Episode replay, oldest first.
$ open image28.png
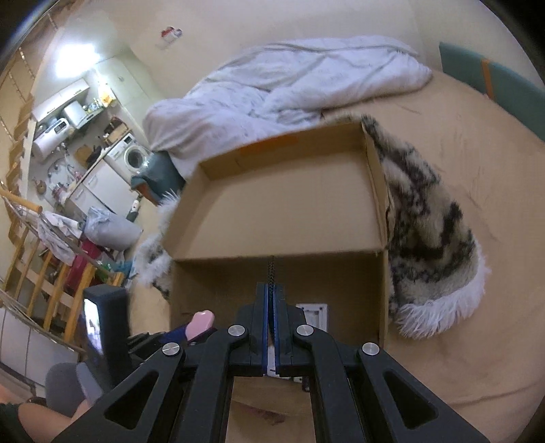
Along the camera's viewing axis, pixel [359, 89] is 627 mm out.
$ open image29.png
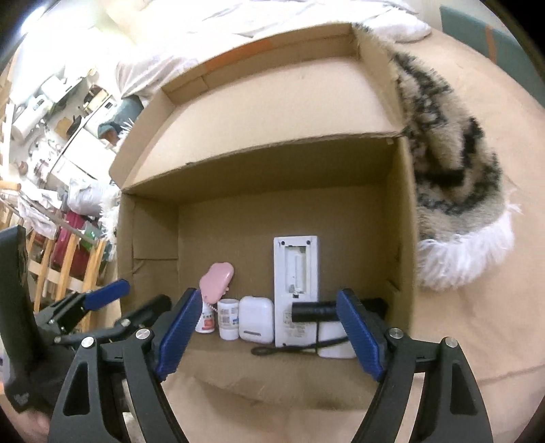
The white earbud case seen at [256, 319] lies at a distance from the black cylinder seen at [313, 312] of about 68 mm.
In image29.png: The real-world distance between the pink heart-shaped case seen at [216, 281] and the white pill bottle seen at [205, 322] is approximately 56 mm.
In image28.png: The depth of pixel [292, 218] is 235 mm.
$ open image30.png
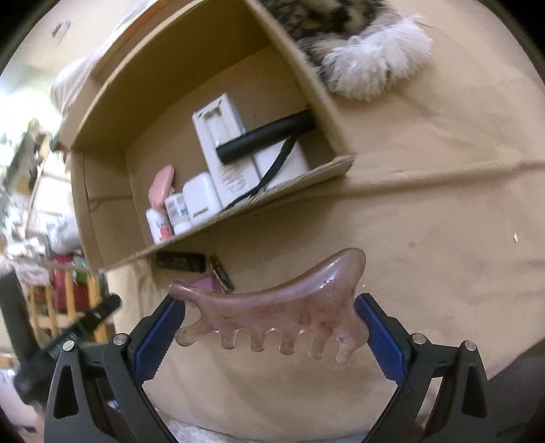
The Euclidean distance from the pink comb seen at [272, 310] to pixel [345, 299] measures 34 mm.
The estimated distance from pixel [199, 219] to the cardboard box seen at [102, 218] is 146 mm.
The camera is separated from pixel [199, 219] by 201 mm.
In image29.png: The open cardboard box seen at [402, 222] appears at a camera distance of 116 mm.
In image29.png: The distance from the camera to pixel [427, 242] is 153 mm.
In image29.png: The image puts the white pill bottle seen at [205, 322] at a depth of 232 mm.
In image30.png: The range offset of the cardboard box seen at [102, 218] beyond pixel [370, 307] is 116 mm.
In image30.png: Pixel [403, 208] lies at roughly 133 mm from the camera.
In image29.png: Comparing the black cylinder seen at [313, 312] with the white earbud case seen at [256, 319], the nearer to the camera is the black cylinder.
